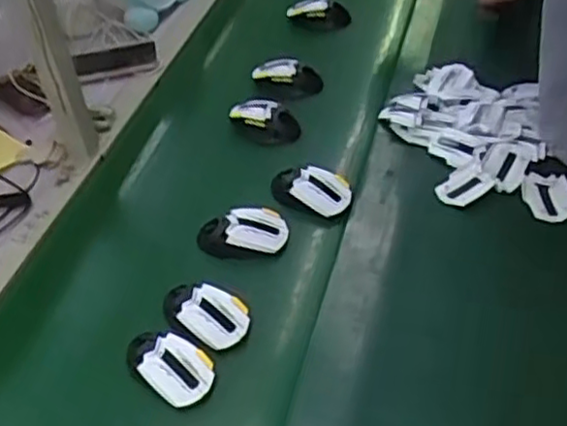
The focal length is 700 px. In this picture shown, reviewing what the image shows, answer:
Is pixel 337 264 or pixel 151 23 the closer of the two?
pixel 337 264

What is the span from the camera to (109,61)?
1.263 metres

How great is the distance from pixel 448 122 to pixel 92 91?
1.992ft

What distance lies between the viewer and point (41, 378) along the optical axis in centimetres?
79.2

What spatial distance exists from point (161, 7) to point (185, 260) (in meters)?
0.622

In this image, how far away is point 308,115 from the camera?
44.57 inches

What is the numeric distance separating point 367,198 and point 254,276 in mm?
207

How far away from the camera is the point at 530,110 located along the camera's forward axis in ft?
3.523

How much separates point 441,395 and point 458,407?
0.96 inches

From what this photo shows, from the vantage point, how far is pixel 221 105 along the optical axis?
115.1cm

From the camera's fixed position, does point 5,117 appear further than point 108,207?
Yes

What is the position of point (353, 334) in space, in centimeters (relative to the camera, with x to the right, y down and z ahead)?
(8.3, 14.4, 83.1)

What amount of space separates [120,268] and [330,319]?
28.3 centimetres

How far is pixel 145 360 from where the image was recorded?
2.506 ft

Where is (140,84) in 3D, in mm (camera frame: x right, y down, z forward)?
(-250, -223, 1212)

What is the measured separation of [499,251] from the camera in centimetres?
91.4

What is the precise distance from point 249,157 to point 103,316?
1.219 ft

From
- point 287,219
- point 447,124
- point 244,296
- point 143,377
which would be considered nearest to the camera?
point 143,377

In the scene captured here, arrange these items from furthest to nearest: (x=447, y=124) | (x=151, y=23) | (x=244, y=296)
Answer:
(x=151, y=23)
(x=447, y=124)
(x=244, y=296)

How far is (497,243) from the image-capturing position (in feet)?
3.010

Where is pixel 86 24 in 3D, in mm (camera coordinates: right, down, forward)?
(-356, -340, 1257)

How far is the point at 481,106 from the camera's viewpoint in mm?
1068

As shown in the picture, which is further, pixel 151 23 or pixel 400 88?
pixel 151 23
